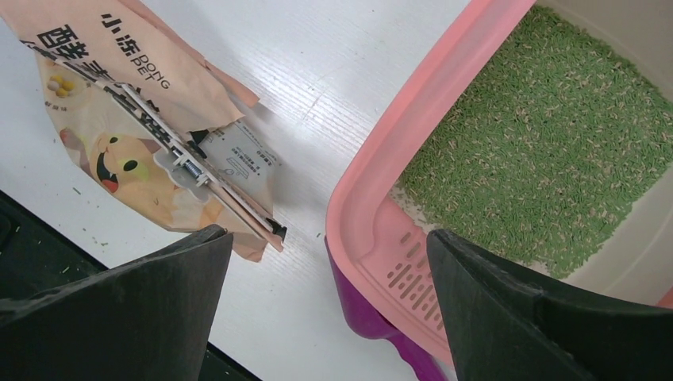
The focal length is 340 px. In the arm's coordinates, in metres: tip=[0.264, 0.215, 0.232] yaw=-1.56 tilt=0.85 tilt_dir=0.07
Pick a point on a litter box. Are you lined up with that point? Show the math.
Litter box: at (374, 237)
Spot straight below the gripper: (340, 207)
Gap right in the picture ≈ 0.029 m
Gap up in the picture ≈ -0.025 m
Picture right, in the arm's axes = (cos(yaw), sin(yaw)) = (cos(-1.56), sin(-1.56)) = (0.011, -1.000)
Picture up, in the arm's axes = (-sin(yaw), cos(yaw)) = (1.000, 0.011)
Move = gap right · picture right + gap up · picture up = 0.029 · (0.011, -1.000) + (-0.025) · (1.000, 0.011) = (-0.025, -0.029) m
Goal = tip + move = (0.264, 0.215) + (-0.025, -0.029) = (0.239, 0.186) m
Distance to move = √((-0.025)² + (-0.029)²) = 0.038 m
Lined up (within 0.02 m)? 0.038 ≥ 0.02, so no
